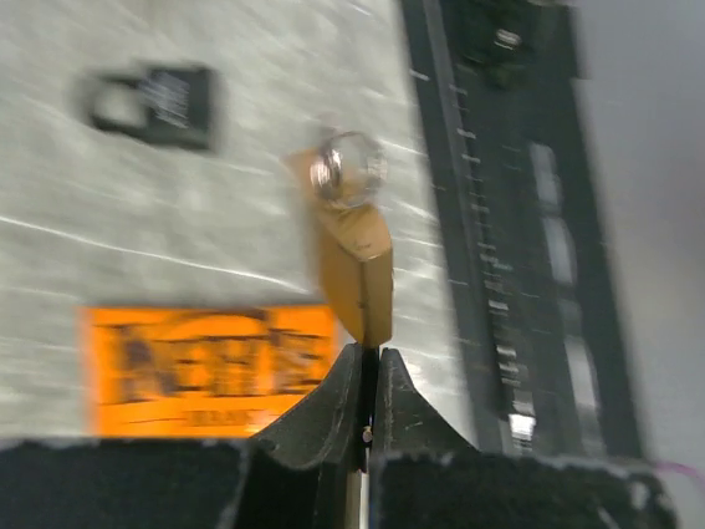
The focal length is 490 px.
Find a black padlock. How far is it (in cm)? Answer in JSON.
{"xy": [175, 96], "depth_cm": 32.0}
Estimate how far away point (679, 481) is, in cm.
42.7
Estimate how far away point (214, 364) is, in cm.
31.1
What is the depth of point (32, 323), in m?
0.32
